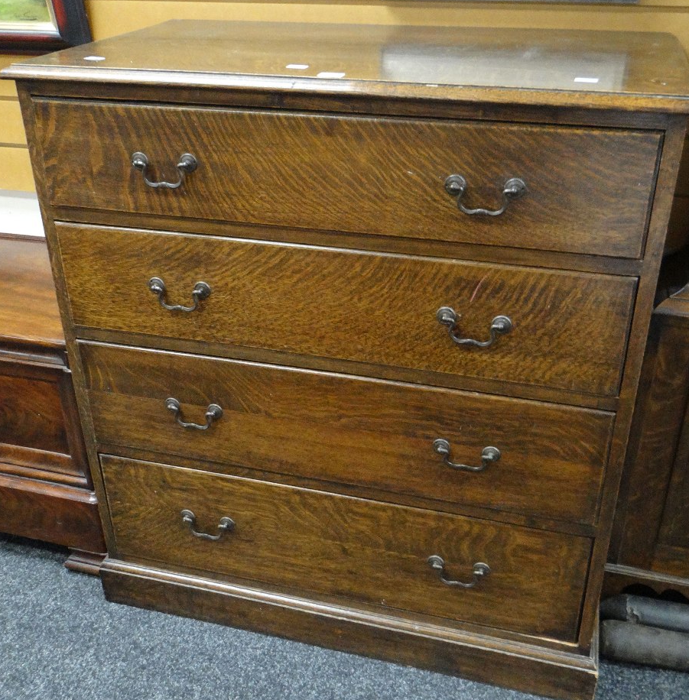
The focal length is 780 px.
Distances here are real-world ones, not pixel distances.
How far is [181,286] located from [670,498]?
3.27 feet

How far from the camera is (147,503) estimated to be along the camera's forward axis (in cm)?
162

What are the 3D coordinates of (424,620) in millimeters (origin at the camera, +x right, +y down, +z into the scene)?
(161, 543, 1555)

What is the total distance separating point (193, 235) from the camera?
1.29m

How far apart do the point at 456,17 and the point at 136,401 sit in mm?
997

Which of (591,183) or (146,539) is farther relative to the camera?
(146,539)

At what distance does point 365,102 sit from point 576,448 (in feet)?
2.14

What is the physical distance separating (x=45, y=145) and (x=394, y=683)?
3.95 feet

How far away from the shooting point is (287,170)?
3.91 ft

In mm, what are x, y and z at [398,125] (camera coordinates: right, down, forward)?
(78, -323, 1115)

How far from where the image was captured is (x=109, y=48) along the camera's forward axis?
1364mm

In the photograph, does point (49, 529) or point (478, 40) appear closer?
point (478, 40)

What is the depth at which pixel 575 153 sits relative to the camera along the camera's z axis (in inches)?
42.1

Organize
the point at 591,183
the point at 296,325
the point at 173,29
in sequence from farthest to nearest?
the point at 173,29 → the point at 296,325 → the point at 591,183

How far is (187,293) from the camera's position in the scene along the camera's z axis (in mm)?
1348

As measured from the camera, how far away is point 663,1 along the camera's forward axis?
144 cm

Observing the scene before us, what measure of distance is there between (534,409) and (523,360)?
9 centimetres

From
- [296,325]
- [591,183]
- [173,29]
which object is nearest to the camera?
[591,183]

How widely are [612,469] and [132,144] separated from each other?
0.95 meters

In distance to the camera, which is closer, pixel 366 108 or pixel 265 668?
pixel 366 108

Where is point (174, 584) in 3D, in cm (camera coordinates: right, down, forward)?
(-37, 51, 168)

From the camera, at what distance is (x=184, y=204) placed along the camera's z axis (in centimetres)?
126

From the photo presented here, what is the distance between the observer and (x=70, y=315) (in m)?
1.43
